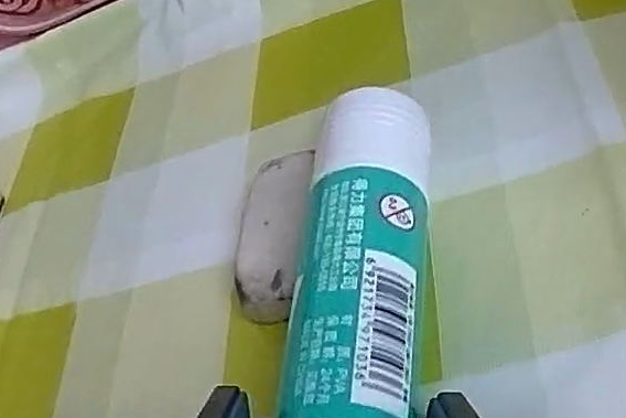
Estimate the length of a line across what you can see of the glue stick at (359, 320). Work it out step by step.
Physical size ≈ 2.8 cm
Opposite edges: (289, 312), (423, 329)
Size in the image = sqrt((423 - 289)^2 + (329 - 312)^2) = 135 px
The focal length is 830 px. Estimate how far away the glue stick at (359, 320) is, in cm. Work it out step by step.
Distance from the camera = focal length * physical size / size in the image = 830 * 2.8 / 135 = 17.2 cm
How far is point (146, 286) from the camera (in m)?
0.242
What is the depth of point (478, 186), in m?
0.215
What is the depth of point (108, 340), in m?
0.233
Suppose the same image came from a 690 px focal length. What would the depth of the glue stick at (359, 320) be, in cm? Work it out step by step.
Distance from the camera = focal length * physical size / size in the image = 690 * 2.8 / 135 = 14.3 cm
